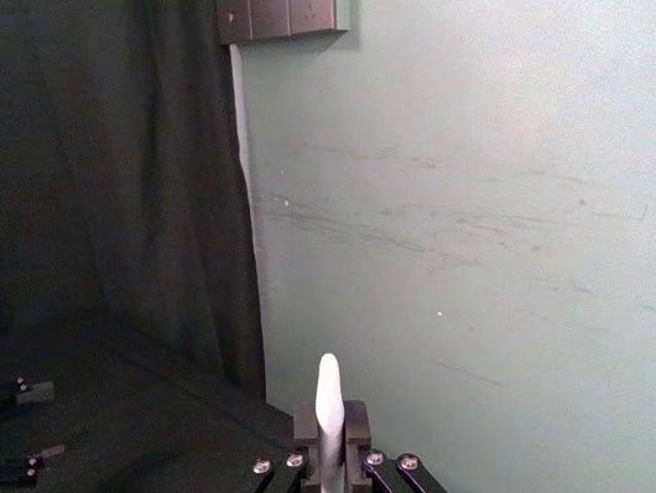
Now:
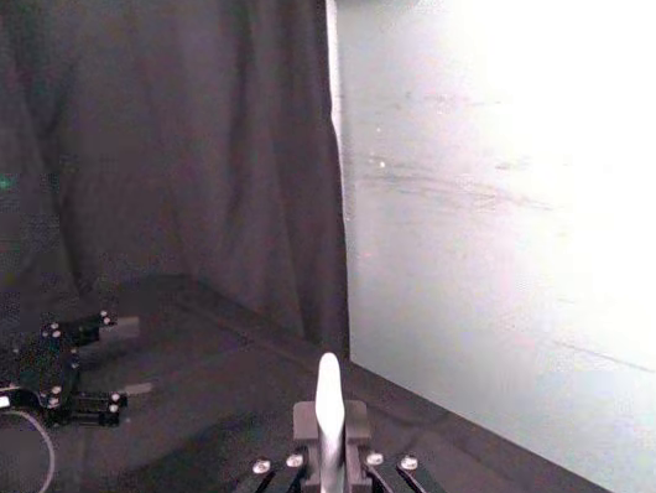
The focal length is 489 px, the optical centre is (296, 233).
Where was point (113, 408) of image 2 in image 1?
[30, 472]
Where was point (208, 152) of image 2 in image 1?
[122, 194]
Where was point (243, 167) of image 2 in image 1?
[156, 206]
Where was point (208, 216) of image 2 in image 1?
[124, 253]
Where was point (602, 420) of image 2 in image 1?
[469, 426]
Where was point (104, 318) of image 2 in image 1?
[21, 385]
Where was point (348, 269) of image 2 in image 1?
[260, 295]
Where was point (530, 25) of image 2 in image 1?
[402, 95]
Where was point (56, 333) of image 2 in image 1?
out of view
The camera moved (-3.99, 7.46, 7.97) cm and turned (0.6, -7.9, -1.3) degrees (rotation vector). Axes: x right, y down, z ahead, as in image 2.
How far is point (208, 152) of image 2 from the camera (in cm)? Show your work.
In image 1: (122, 194)
Lens distortion: small
Corrected for the turn = (122, 194) rotated by (-0.6, 7.9, 1.3) degrees = (196, 197)
Shift in y = 197 - 152 = 45 px
Pixels from centre = 197 - 233 = -36 px
Depth = (focal length * move down - pixels from centre * move ahead) / shift = (489 * 7.46 - (-36) * 7.97) / 45 = (3647.94 - (-286.92)) / 45 = 3934.86 / 45 = 87.4 cm
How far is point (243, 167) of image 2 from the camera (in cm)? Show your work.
In image 1: (156, 206)
Lens distortion: small
Corrected for the turn = (156, 206) rotated by (-0.6, 7.9, 1.3) degrees = (227, 210)
Shift in y = 210 - 167 = 43 px
Pixels from centre = 210 - 233 = -23 px
Depth = (focal length * move down - pixels from centre * move ahead) / shift = (489 * 7.46 - (-23) * 7.97) / 43 = (3647.94 - (-183.31)) / 43 = 3831.25 / 43 = 89.1 cm
